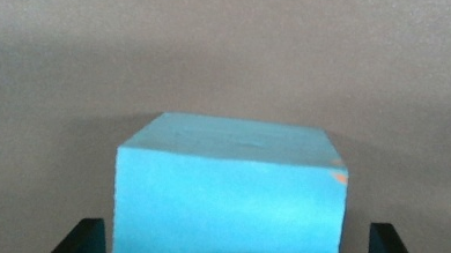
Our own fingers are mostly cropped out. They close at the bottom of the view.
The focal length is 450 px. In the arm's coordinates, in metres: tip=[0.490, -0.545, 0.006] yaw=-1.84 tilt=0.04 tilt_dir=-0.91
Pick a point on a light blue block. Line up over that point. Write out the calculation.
Light blue block: pixel (229, 245)
Going straight down, the gripper lands at: (237, 244)
Error right in the picture ~ 0.000 m
Error up in the picture ~ 0.022 m
Picture right, in the arm's axes = (cos(yaw), sin(yaw)) = (cos(-1.84), sin(-1.84)) = (-0.266, -0.964)
Picture up, in the arm's axes = (-sin(yaw), cos(yaw)) = (0.964, -0.266)
Move = error right * picture right + error up * picture up = 0.000 * (-0.266, -0.964) + 0.022 * (0.964, -0.266) = (0.021, -0.006) m
Target = tip + move = (0.490, -0.545) + (0.021, -0.006) = (0.511, -0.551) m
Distance to move = sqrt(0.021**2 + (-0.006)**2) = 0.022 m
Already lined up (within 0.02 m)? 0.022 >= 0.02, so no
